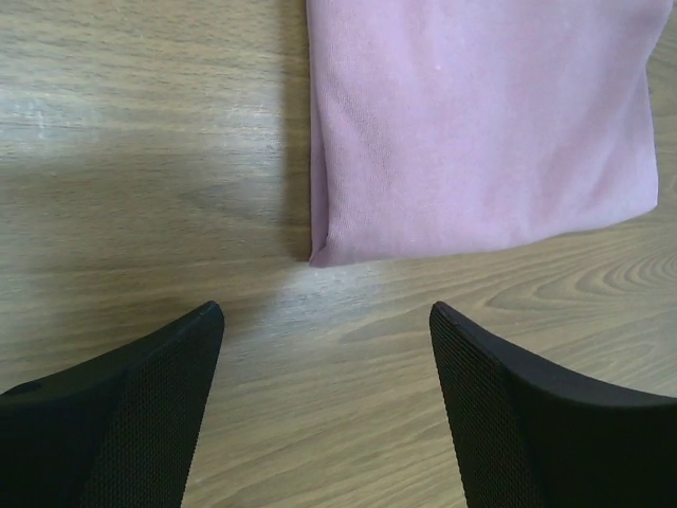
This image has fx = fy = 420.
point (522, 354)-point (264, 102) closer to camera - point (522, 354)
measured distance the bare wooden table near (158, 158) to point (264, 102) - 1.8 in
d_depth(point (395, 316), the bare wooden table near (158, 158)) - 2.7 in
depth at point (246, 445) - 7.2 in
camera proximity point (305, 70) vs point (633, 294) - point (305, 70)
